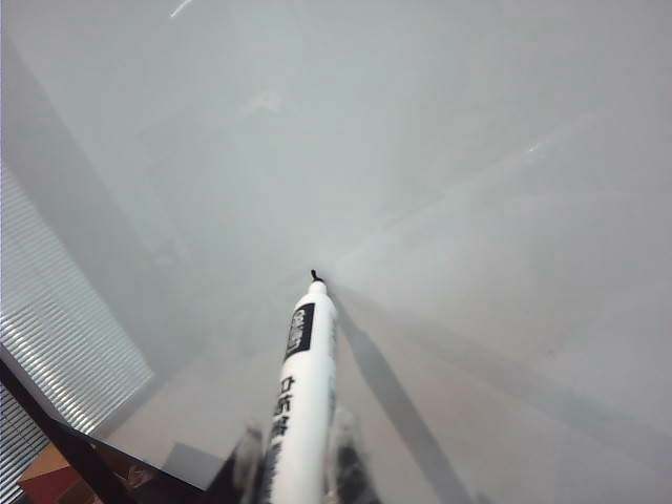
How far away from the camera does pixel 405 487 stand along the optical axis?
0.765 feet

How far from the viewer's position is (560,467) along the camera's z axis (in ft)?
0.550

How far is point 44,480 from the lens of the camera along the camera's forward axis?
180.7cm

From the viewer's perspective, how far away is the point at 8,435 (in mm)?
1958

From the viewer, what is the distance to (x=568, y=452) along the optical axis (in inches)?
6.37

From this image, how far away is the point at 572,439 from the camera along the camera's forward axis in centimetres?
15.9

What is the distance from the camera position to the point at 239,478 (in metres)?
0.081
